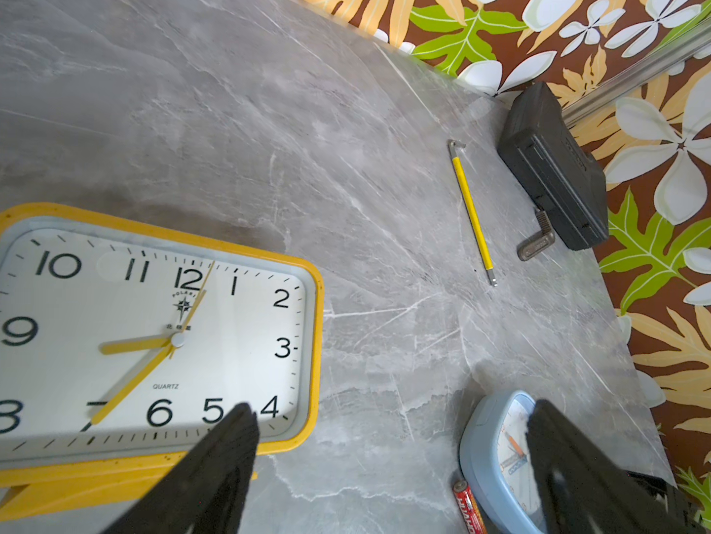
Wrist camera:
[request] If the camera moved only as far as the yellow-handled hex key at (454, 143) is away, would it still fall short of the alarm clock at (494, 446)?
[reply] No
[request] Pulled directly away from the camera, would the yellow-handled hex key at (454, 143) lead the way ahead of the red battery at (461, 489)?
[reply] Yes
